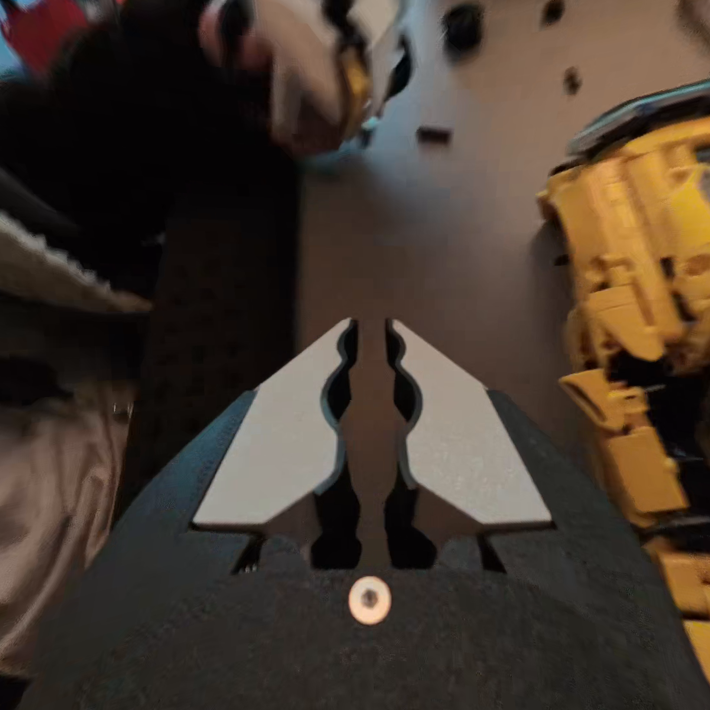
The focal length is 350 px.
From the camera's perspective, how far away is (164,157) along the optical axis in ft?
0.898

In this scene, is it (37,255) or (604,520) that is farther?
(37,255)

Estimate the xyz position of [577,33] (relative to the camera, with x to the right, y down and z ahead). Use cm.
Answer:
(15.8, -22.6, 24.0)

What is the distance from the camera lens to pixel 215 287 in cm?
22.9

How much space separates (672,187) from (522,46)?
206 mm

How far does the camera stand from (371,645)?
1.75 inches

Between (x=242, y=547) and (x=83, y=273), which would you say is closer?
(x=242, y=547)

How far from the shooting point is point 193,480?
73 mm

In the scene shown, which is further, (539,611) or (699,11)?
(699,11)

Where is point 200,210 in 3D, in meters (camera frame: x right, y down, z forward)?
(-0.110, -0.104, 0.263)

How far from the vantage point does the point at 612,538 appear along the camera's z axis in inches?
2.27

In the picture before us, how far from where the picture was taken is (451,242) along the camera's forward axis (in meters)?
0.210

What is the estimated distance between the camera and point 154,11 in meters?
0.219

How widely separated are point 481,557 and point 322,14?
0.185m

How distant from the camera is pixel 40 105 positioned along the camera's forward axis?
26.1 cm

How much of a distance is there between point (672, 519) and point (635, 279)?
0.082m

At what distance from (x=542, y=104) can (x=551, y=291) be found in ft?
0.466

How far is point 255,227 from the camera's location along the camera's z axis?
241mm

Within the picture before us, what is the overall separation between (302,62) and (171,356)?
16.6cm

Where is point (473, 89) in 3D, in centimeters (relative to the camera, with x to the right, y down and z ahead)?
(8.7, -19.3, 25.2)

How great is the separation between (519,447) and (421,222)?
0.596ft
